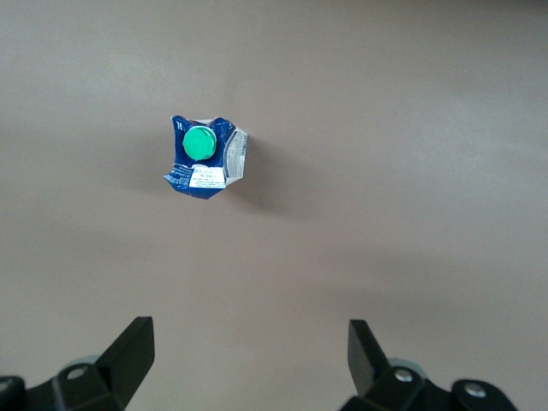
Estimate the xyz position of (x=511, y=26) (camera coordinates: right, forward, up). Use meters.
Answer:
(0.351, 0.490, 0.268)

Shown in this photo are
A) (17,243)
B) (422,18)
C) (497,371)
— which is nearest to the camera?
(422,18)

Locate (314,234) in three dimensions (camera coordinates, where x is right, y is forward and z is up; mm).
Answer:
(63, 542, -45)

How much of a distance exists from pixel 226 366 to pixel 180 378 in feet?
0.284

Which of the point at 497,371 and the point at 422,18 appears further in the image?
the point at 497,371

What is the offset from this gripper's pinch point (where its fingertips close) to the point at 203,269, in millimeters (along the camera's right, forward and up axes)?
(-110, 388, -44)

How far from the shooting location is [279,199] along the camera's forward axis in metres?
0.533

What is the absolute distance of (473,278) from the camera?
0.555 meters

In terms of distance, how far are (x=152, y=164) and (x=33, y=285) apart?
0.969 ft

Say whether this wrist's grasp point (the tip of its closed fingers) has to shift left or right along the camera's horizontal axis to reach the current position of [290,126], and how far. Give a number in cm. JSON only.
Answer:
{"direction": "right", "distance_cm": 3.3}

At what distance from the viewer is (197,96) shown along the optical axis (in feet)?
1.661

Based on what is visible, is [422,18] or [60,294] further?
[60,294]

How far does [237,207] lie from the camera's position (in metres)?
0.535

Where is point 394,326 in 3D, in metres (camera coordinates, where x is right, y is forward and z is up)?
(0.204, 0.569, -0.207)

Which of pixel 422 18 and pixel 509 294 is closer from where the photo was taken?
pixel 422 18

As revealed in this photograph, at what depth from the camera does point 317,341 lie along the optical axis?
0.573 m

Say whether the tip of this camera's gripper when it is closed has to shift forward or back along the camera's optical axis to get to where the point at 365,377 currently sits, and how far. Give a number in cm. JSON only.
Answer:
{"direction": "back", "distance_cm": 4.3}

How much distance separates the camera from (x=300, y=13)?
0.487m

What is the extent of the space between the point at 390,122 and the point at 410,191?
11.4 centimetres

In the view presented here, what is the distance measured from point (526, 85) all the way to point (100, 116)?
658 millimetres

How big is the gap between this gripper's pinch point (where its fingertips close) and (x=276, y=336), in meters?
0.440

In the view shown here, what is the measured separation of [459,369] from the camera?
1.911 ft

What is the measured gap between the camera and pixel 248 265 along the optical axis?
0.551 m

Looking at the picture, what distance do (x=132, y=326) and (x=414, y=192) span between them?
0.489 meters

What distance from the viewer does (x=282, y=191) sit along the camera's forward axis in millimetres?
531

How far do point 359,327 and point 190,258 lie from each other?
1.468 feet

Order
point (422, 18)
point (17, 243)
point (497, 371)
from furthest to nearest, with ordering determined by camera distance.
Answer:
point (497, 371)
point (17, 243)
point (422, 18)
